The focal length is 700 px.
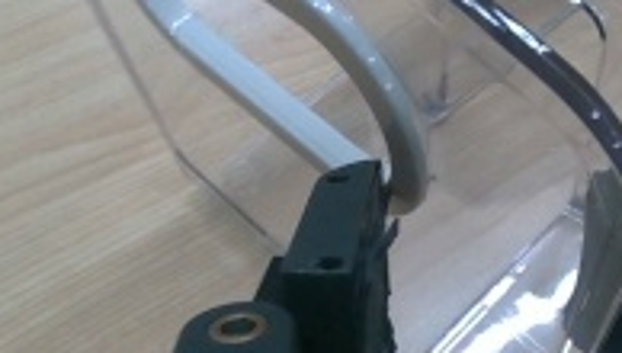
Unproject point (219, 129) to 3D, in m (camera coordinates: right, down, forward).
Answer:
(-0.030, -0.016, 0.256)

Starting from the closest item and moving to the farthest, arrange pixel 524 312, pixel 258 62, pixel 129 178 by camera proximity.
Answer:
pixel 524 312 → pixel 129 178 → pixel 258 62

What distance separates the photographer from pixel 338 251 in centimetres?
8.6

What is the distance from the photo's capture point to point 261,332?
0.08 m

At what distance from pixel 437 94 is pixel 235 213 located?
0.08 metres

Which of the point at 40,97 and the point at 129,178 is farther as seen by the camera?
the point at 40,97

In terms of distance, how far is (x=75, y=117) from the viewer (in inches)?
10.63

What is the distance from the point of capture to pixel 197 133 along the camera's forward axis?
257 mm

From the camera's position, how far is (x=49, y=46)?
0.29m

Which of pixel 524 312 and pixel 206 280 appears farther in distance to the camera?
pixel 206 280

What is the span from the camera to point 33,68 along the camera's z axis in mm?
288

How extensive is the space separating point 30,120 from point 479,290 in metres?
0.17

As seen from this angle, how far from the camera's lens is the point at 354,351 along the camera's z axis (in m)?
0.08

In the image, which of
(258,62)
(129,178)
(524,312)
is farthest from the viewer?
(258,62)

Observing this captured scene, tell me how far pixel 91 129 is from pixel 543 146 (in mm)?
158

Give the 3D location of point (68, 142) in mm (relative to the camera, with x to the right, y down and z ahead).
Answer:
(-82, -11, 263)

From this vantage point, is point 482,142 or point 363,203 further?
point 482,142

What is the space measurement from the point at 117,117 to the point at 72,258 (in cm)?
5.7

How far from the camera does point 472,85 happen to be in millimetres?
250

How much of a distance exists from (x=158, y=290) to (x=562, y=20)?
0.18 meters

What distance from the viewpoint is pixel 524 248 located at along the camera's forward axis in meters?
0.21

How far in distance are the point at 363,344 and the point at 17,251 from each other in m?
0.18

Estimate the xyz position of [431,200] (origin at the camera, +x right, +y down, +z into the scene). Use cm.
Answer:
(4.0, 0.8, 22.5)
